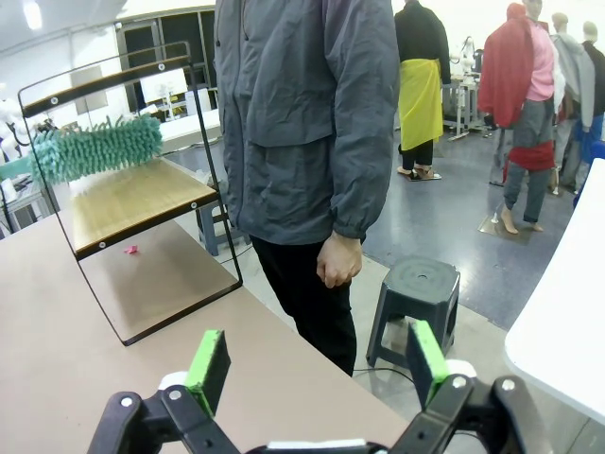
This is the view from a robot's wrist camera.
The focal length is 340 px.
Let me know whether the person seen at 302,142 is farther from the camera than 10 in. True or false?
True
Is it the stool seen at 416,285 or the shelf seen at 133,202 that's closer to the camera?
The shelf
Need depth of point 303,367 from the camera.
Roughly 15.1 in
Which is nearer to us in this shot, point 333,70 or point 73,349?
Point 73,349
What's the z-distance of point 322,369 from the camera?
Roughly 14.9 in
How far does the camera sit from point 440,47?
Roughly 91.4 in
